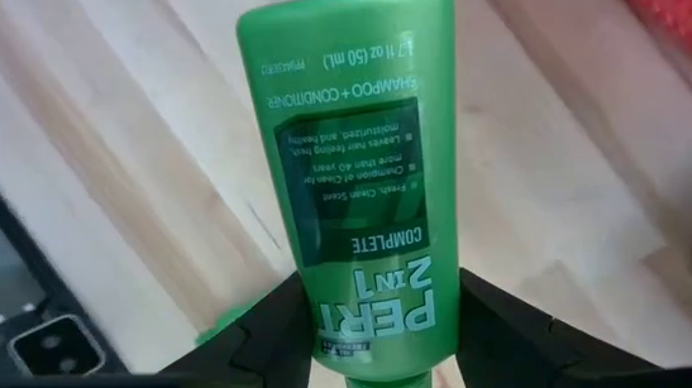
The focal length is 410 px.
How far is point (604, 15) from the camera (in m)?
0.187
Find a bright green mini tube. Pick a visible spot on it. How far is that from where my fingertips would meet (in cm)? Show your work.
Where the fingertips would meet: at (389, 292), depth ≈ 10.9 cm
Bright green mini tube: at (352, 185), depth ≈ 7.5 cm
Forward = object depth − fingertip depth = 7.5 − 10.9 = -3.4 cm
Right of the fingertips ≈ -1.0 cm
Down from the fingertips ≈ -2.5 cm
Distance = √(forward² + right² + down²) = √((-3.4)² + (-1.0)² + (-2.5)²) = 4.3 cm
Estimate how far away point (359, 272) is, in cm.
8.1
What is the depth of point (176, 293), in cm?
26.8
